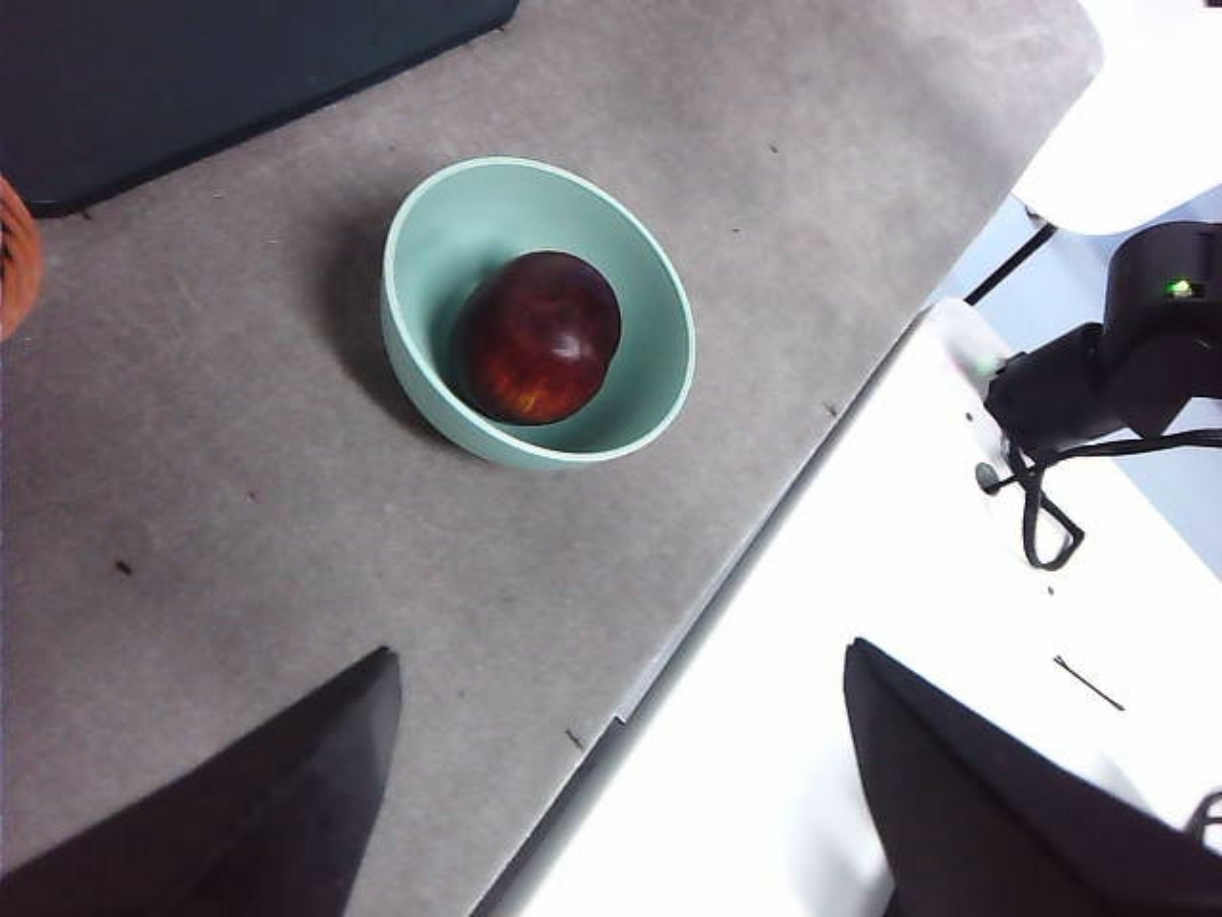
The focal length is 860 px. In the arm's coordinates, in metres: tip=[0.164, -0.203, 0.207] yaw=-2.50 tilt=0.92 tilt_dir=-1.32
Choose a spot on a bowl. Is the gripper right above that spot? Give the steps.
Bowl: pixel (478, 214)
Going straight down, the gripper lands at: (363, 800)
Error right in the picture ≈ 0.008 m
Error up in the picture ≈ 0.208 m
Picture right, in the arm's axes = (cos(yaw), sin(yaw)) = (cos(-2.50), sin(-2.50)) = (-0.801, -0.598)
Picture up, in the arm's axes = (-sin(yaw), cos(yaw)) = (0.598, -0.801)
Move = error right × picture right + error up × picture up = 0.008 × (-0.801, -0.598) + 0.208 × (0.598, -0.801) = (0.118, -0.171) m
Goal = tip + move = (0.164, -0.203) + (0.118, -0.171) = (0.282, -0.374) m
Length of the move = √(0.118² + (-0.171)²) = 0.208 m
Lined up (within 0.02 m)? 0.208 ≥ 0.02, so no
